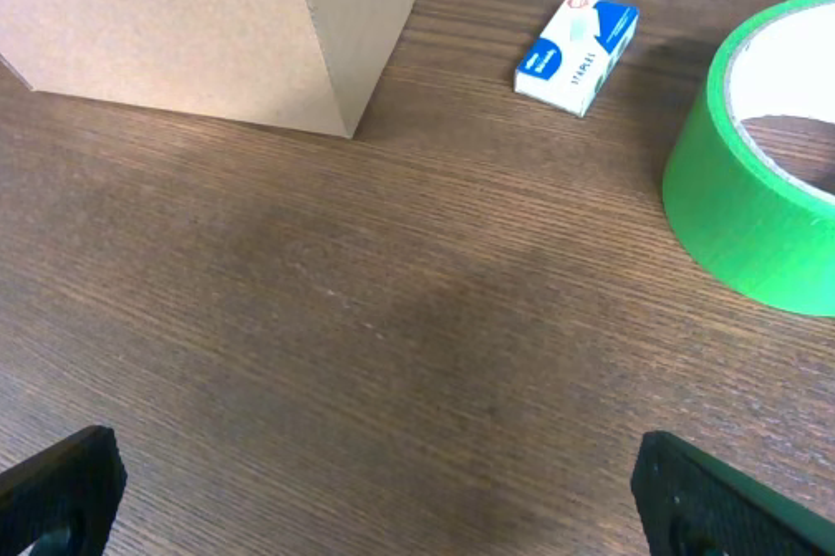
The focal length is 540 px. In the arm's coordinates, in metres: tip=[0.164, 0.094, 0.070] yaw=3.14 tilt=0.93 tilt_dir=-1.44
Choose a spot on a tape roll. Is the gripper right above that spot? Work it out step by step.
Tape roll: pixel (809, 250)
Spot straight below the gripper: (427, 491)
Gap right in the picture ≈ 0.112 m
Gap up in the picture ≈ 0.058 m
Picture right, in the arm's axes = (cos(yaw), sin(yaw)) = (cos(3.14), sin(3.14)) = (-1.000, 0.002)
Picture up, in the arm's axes = (-sin(yaw), cos(yaw)) = (-0.002, -1.000)
Move = gap right * picture right + gap up * picture up = 0.112 * (-1.000, 0.002) + 0.058 * (-0.002, -1.000) = (-0.112, -0.058) m
Goal = tip + move = (0.164, 0.094) + (-0.112, -0.058) = (0.052, 0.036) m
Distance to move = sqrt((-0.112)^2 + (-0.058)^2) = 0.126 m
Lined up (within 0.02 m)? 0.126 >= 0.02, so no
